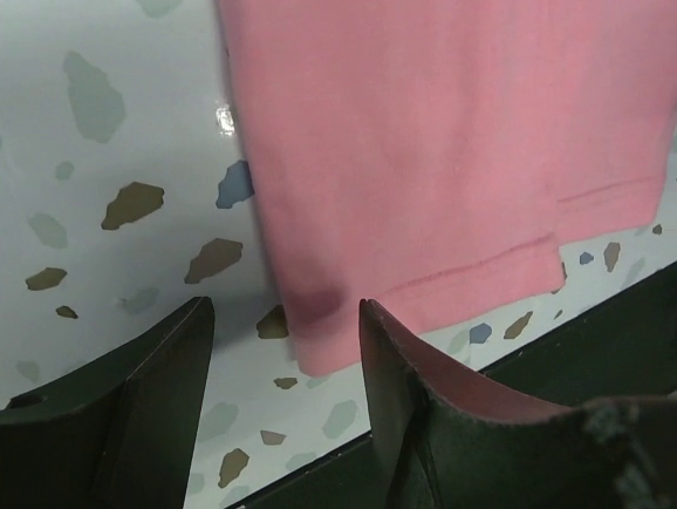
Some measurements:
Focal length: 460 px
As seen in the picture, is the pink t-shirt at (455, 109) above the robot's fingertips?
Yes.
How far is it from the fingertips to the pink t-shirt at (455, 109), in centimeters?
9 cm.
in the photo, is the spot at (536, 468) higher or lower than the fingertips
Lower.
